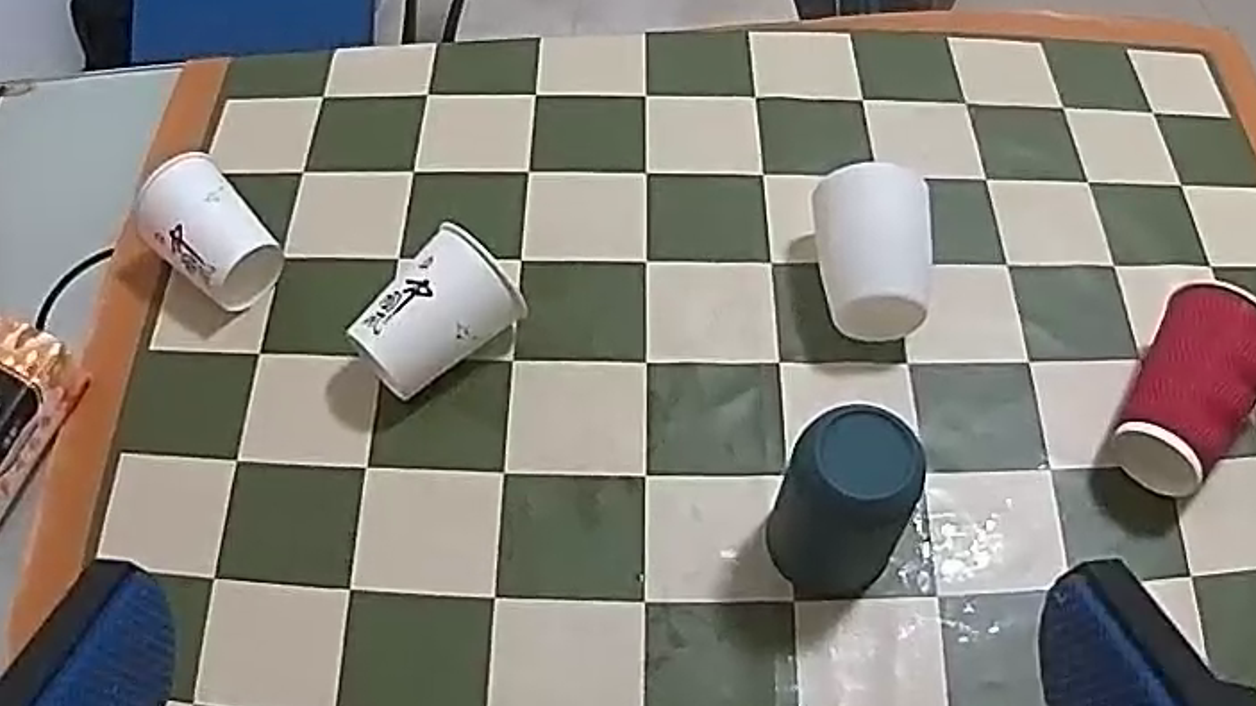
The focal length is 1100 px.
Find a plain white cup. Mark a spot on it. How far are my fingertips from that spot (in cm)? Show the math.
Where the fingertips would meet: pixel (599, 539), depth ≈ 13.1 cm
Plain white cup: pixel (865, 211), depth ≈ 63.1 cm
Ahead = object depth - fingertip depth = 63.1 - 13.1 = 50.0 cm
Right of the fingertips ≈ 15.4 cm
Down from the fingertips ≈ -5.9 cm
Straight-line distance = √(ahead² + right² + down²) = √(50.0² + 15.4² + (-5.9)²) = 52.6 cm
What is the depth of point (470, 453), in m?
0.614
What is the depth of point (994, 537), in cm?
57.1
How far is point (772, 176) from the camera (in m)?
0.737
